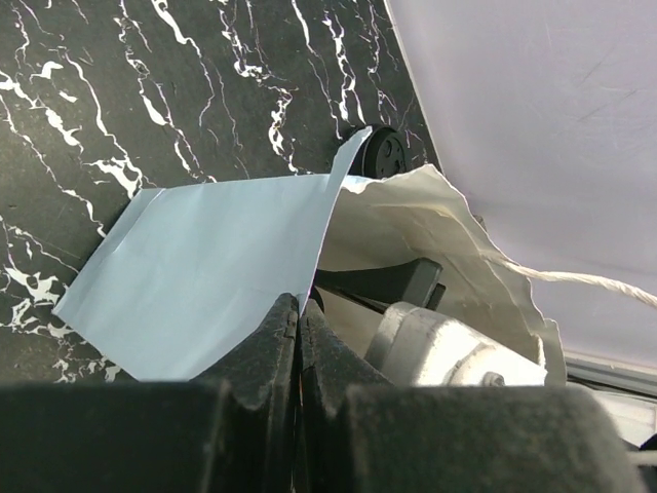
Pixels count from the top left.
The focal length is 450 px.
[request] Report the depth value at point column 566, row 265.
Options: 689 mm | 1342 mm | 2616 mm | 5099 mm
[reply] 689 mm
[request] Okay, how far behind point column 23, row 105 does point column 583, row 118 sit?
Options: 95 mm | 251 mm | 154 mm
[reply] 251 mm
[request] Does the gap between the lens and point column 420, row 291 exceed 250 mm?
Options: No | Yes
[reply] No
